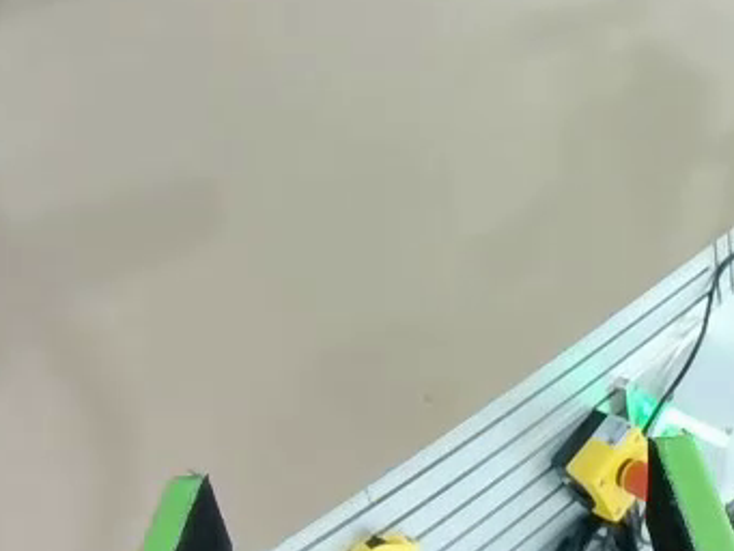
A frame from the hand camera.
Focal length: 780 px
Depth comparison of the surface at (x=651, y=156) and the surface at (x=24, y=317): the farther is the surface at (x=651, y=156).
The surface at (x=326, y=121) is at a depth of 36.7 cm.
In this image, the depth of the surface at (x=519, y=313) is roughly 46.7 cm.
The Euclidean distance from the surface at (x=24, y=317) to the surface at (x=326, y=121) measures 16.5 cm.
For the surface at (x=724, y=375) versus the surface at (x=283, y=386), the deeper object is the surface at (x=724, y=375).
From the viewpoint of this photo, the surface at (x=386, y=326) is 41.3 cm away.
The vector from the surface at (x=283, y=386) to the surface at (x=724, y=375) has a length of 57.0 cm.
